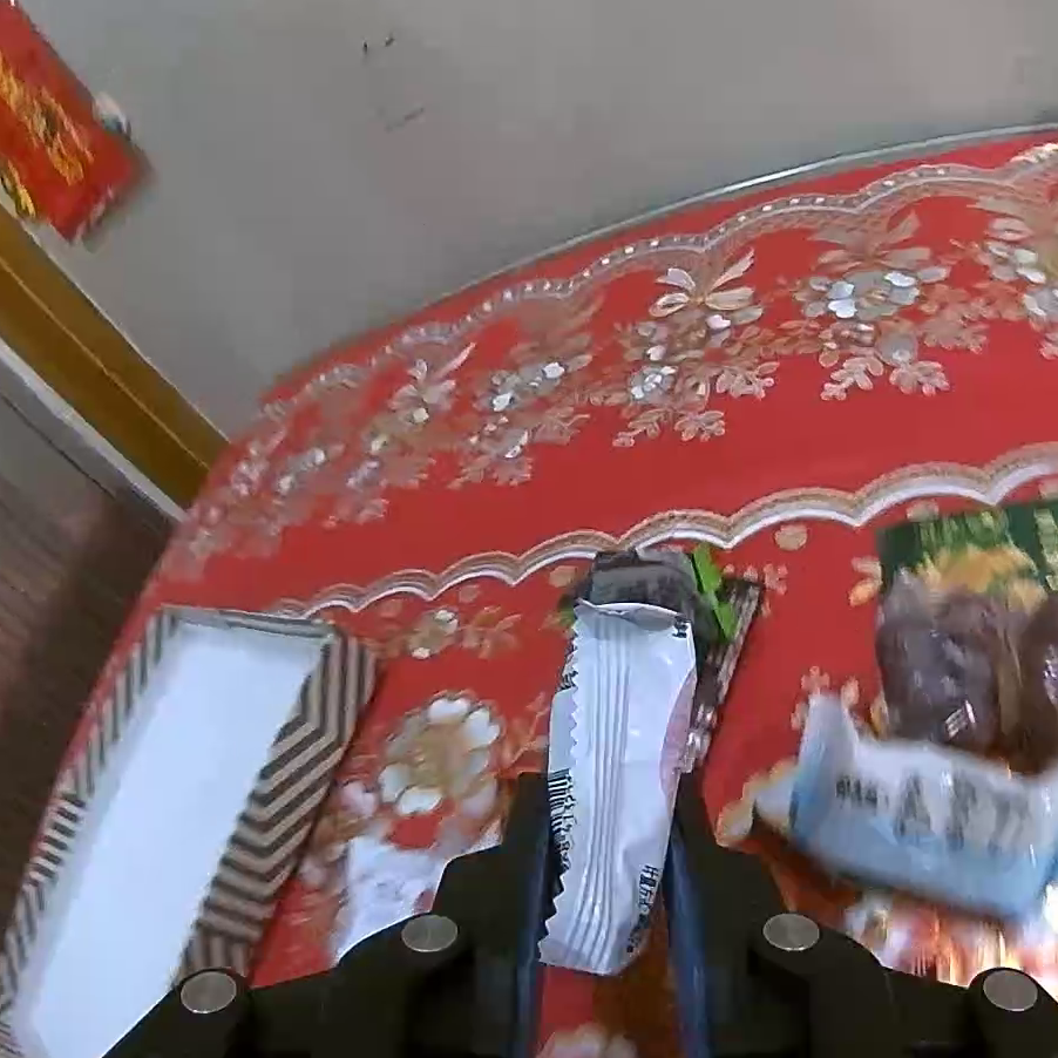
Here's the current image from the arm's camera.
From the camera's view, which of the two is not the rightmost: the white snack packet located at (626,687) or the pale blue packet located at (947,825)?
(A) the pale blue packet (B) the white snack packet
B
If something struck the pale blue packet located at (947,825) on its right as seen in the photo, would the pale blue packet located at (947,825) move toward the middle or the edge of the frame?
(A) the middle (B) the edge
A
